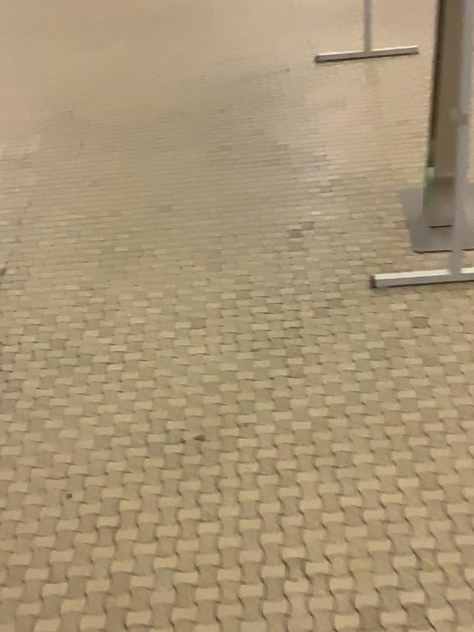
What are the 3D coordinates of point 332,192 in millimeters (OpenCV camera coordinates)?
(298, -383, 2900)

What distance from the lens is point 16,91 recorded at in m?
3.98

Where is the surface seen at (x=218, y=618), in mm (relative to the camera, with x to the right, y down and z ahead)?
(-32, 519, 1588)

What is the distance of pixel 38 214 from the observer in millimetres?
2973

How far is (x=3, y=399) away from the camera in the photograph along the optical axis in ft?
7.15

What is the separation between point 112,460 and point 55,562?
0.28m

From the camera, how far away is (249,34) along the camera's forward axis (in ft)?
14.2

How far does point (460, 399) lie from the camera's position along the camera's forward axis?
2.01m

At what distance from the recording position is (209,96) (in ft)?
12.2

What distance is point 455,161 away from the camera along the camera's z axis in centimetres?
244

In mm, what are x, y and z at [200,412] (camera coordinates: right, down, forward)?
(-80, 214, 2062)

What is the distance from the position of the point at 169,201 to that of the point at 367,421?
1241 millimetres

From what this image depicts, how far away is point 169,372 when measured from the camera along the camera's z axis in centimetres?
220

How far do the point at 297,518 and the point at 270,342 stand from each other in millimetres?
589

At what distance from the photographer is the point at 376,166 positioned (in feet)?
9.96

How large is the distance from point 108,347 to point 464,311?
88cm
